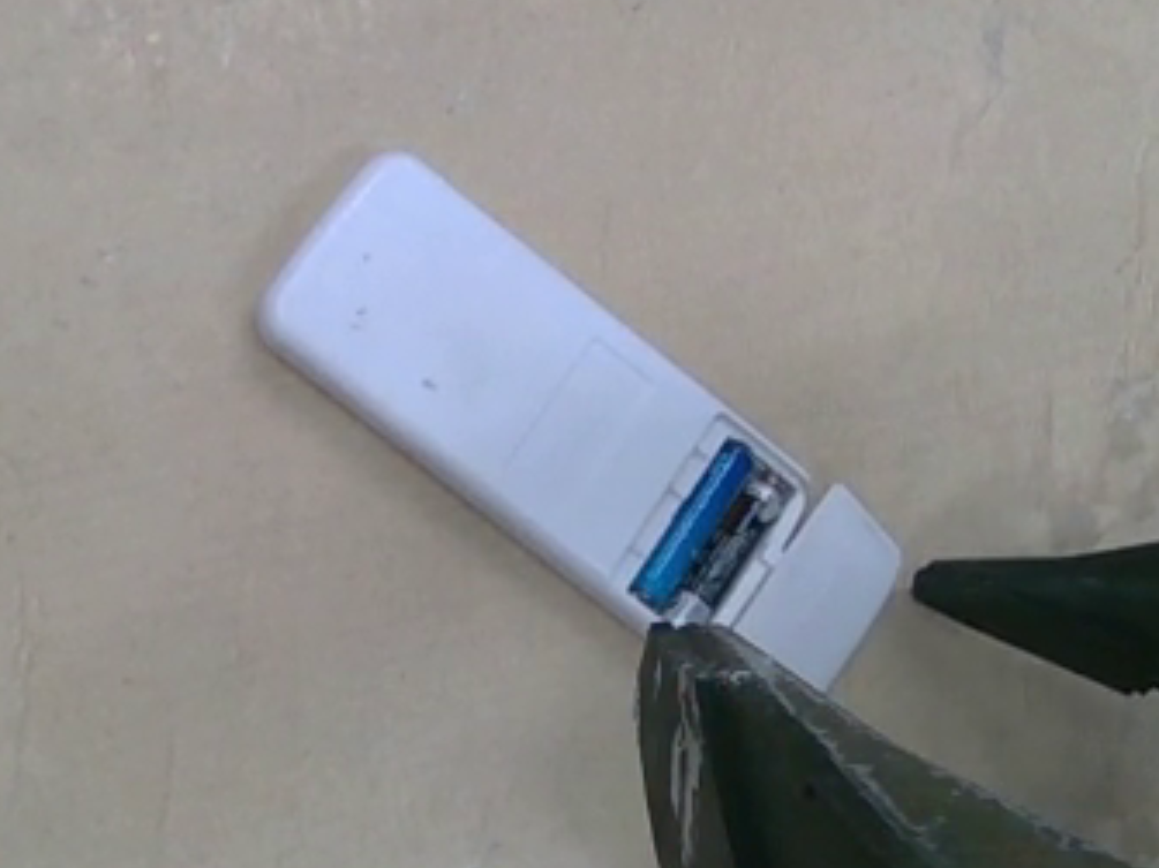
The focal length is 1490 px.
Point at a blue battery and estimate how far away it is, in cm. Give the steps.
Pixel: (659, 582)
Edges: (647, 602), (744, 446)
Size in pixels = √((744 - 647)² + (602 - 446)²) = 184 px
True size ≈ 4.3 cm
Depth = focal length · true size / size in pixels = 1490 · 4.3 / 184 = 34.8 cm
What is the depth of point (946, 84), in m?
0.390
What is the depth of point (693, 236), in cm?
36.7
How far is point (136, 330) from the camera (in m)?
0.333
